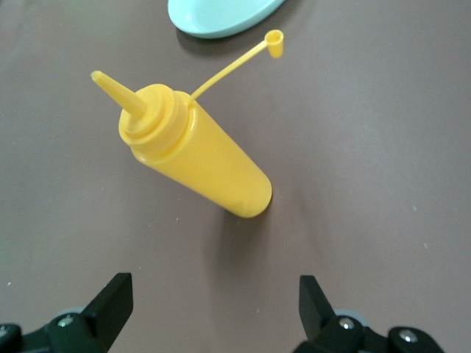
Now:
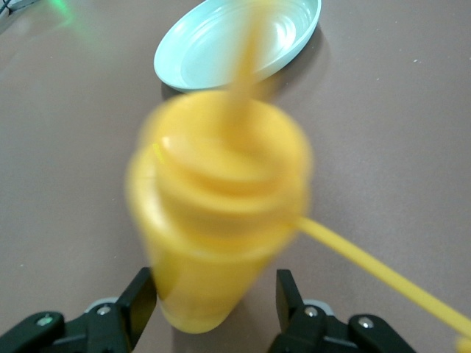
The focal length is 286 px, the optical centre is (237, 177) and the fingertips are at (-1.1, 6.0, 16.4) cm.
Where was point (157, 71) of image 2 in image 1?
[172, 18]
